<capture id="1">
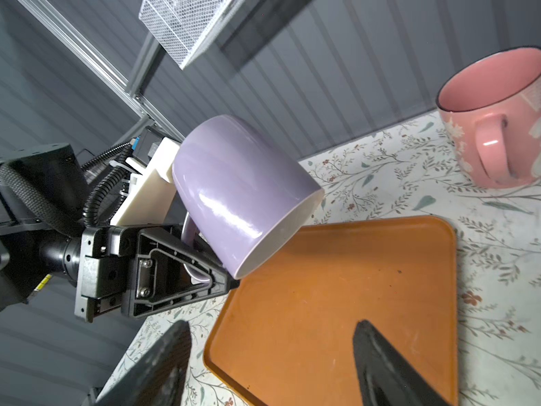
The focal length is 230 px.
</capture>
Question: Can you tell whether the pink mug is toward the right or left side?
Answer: right

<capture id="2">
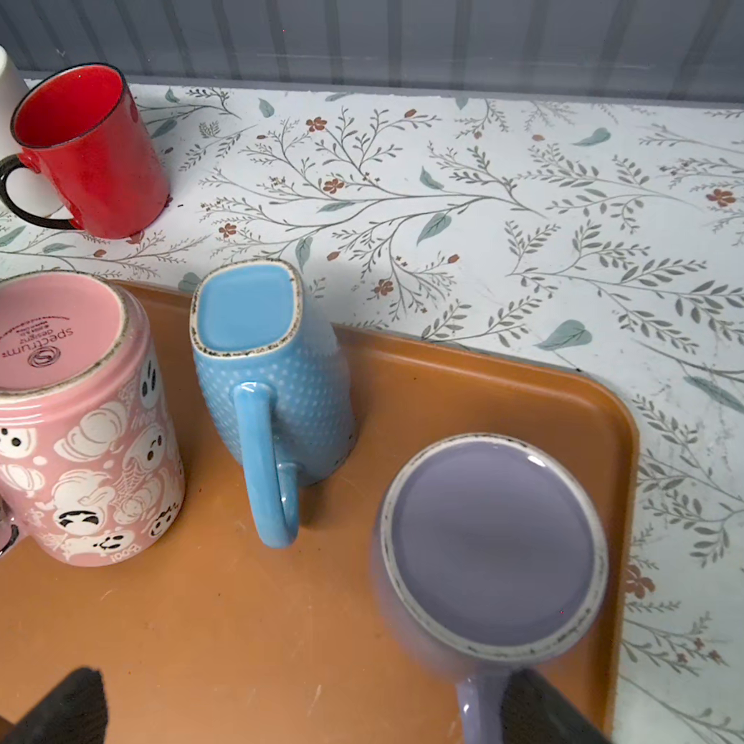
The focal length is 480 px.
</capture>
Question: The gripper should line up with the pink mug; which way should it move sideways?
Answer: left

